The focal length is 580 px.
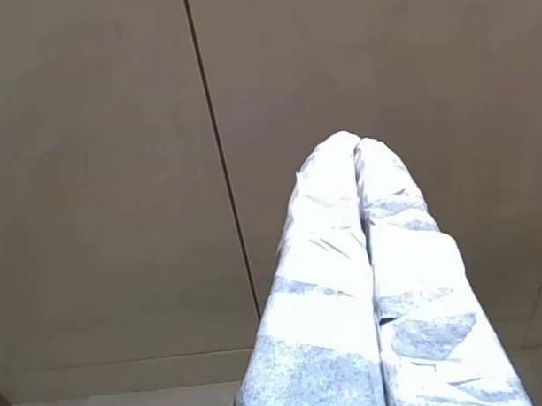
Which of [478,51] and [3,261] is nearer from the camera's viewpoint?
[478,51]

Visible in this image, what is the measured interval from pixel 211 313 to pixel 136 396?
0.918 ft

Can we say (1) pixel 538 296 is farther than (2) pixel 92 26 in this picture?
Yes

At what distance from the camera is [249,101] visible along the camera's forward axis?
649 millimetres

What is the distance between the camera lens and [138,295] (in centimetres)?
88.5

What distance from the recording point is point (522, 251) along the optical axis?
84.1 cm

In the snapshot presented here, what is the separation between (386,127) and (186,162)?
245 millimetres

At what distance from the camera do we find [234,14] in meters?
0.578

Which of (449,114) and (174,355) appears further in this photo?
(174,355)

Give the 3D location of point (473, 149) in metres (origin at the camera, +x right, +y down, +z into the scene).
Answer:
(0.253, -0.067, 0.705)

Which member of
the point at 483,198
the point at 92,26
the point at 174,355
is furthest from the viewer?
the point at 174,355

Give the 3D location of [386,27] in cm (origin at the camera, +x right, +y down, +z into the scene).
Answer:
(12.0, -18.3, 59.0)

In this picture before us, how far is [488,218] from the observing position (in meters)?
0.791

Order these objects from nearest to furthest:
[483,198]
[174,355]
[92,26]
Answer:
[92,26] < [483,198] < [174,355]

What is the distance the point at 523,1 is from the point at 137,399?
907mm

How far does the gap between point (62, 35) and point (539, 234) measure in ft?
2.231

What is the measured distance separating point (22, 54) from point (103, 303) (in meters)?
0.425

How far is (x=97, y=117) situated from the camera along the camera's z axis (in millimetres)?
661

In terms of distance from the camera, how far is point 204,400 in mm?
1044

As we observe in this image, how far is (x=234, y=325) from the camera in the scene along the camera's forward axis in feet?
3.107

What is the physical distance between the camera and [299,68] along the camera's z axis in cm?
62.1

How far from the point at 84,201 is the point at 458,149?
478 millimetres

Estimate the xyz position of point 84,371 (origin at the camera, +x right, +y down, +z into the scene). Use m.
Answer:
(-0.326, 0.295, 1.033)
